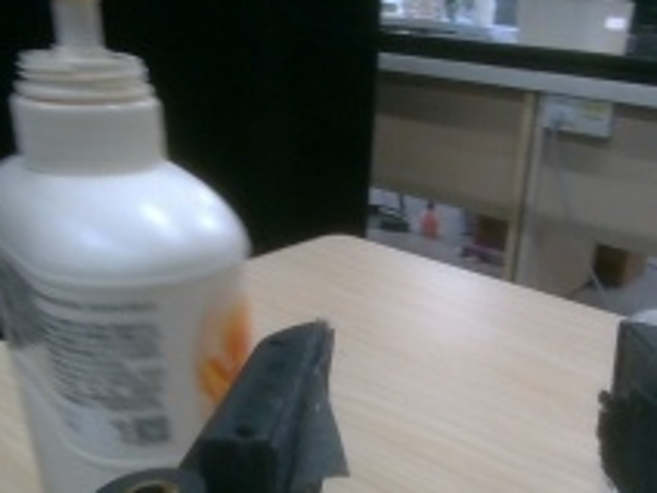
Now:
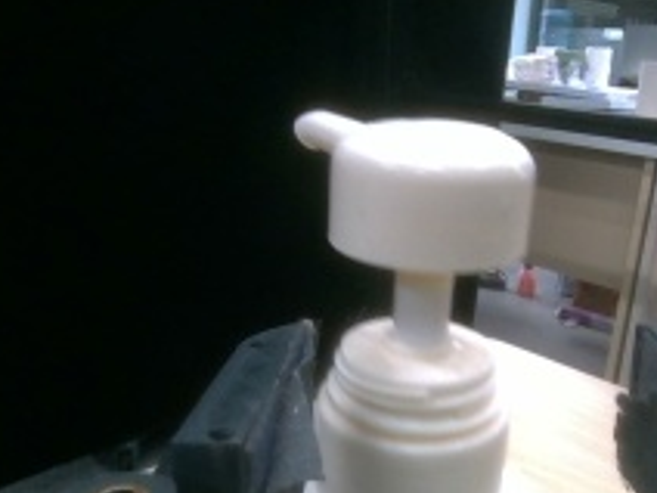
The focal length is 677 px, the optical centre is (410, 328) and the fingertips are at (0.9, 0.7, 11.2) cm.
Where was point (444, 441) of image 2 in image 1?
[84, 104]
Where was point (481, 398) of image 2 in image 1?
[118, 78]
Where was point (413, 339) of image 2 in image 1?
[72, 47]
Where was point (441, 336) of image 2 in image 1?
[93, 40]
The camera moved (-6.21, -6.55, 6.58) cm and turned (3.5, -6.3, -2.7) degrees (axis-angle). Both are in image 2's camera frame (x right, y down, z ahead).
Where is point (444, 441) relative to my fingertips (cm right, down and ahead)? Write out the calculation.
Same point in image 1: (84, 104)
Lens distortion: small
Without the rotation = (84, 104) rotated by (-3.5, 6.3, 2.7) degrees = (185, 145)
Parallax in y = 145 - 441 = -296 px
Pixels from centre = 145 - 328 = -183 px
Depth = (focal length * move down - pixels from centre * move ahead) / parallax = (677 * (-6.55) - (-183) * 6.58) / (-296) = (-4434.35 - (-1204.14)) / (-296) = -3230.21 / (-296) = 10.9 cm
Right of the camera = (x - centre x) * depth / focal length = (444 - 410) * 10.9 / 677 = 0.5 cm
Down from the camera = (y - centre y) * depth / focal length = (441 - 328) * 10.9 / 677 = 1.8 cm
From the fingertips = (right, down, depth) - fingertips = (0.5, 1.8, 10.9) - (0.9, 0.7, 11.2) = (-0.4, 1.1, -0.3) cm
Between the fingers? maybe
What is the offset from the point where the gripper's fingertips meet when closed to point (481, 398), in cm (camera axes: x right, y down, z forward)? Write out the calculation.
Same point in image 1: (118, 78)
Lens distortion: small
Without the rotation = (118, 78) rotated by (-3.5, 6.3, 2.7) degrees = (218, 122)
Parallax in y = 122 - 398 = -276 px
Pixels from centre = 122 - 328 = -206 px
Depth = (focal length * move down - pixels from centre * move ahead) / parallax = (677 * (-6.55) - (-206) * 6.58) / (-276) = (-4434.35 - (-1355.48)) / (-276) = -3078.87 / (-276) = 11.2 cm
Right of the camera = (x - centre x) * depth / focal length = (481 - 410) * 11.2 / 677 = 1.2 cm
Down from the camera = (y - centre y) * depth / focal length = (398 - 328) * 11.2 / 677 = 1.2 cm
From the fingertips = (right, down, depth) - fingertips = (1.2, 1.2, 11.2) - (0.9, 0.7, 11.2) = (0.3, 0.5, 0.0) cm
Between the fingers? yes
